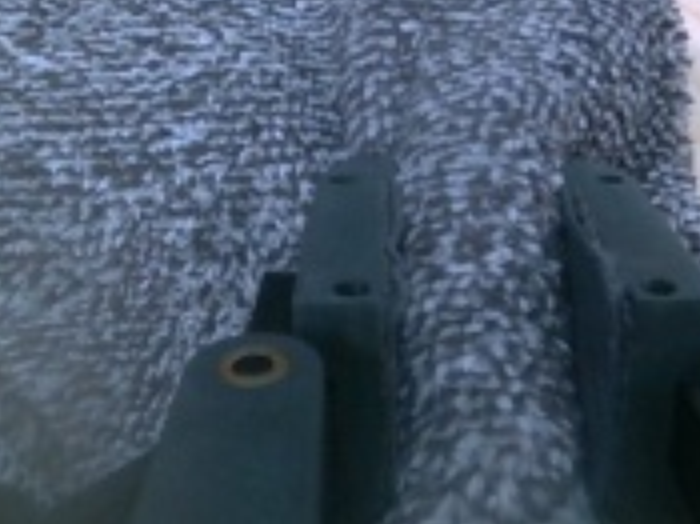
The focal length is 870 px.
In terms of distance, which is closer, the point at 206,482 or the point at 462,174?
the point at 206,482

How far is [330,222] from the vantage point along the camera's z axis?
0.259 feet

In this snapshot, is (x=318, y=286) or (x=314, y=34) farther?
(x=314, y=34)

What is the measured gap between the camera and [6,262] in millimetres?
92

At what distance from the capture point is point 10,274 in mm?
91

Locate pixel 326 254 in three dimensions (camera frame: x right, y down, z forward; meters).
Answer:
(-0.002, -0.001, 0.074)

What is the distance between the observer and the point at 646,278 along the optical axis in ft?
0.235

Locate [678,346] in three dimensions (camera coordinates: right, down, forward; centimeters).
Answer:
(2.7, 0.7, 7.0)

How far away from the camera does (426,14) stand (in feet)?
0.332

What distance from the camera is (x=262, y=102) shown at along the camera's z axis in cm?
9.9

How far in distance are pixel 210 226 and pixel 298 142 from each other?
1.4 centimetres

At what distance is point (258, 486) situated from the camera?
5.6 centimetres

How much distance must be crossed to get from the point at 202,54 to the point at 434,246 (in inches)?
1.54

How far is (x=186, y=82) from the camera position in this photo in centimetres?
10.0

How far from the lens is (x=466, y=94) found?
0.305ft

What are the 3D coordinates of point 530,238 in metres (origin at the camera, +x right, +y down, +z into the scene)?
(0.018, -0.002, 0.084)

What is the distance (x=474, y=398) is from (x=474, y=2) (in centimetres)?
5.0

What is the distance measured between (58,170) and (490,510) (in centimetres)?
5.8

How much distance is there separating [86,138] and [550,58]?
53mm

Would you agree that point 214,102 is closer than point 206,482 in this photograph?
No
